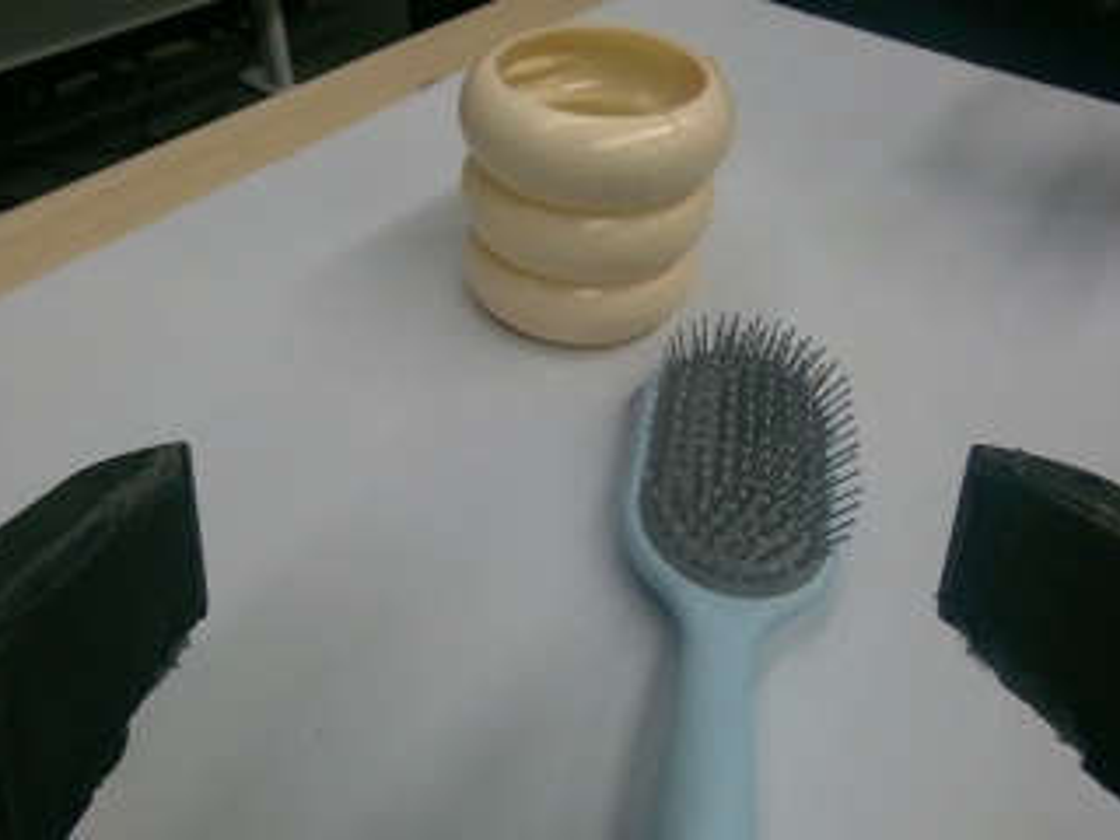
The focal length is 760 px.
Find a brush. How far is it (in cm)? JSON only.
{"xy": [743, 474], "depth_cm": 24.6}
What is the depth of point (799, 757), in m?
0.217
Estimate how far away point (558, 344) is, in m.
0.323
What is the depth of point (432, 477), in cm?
27.6
